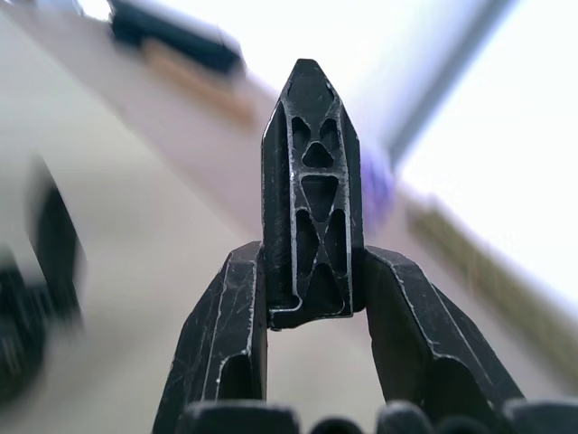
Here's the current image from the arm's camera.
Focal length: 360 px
Looking at this photo, what's the depth of the point at 546,337?
Answer:
0.410 m or so.
Which one is more in the foreground, the point at 407,93 or the point at 219,288?
Answer:
The point at 219,288 sits closer.
What's the length of the vector from the point at 350,294 to the point at 153,144?
Answer:
About 0.367 m apart.
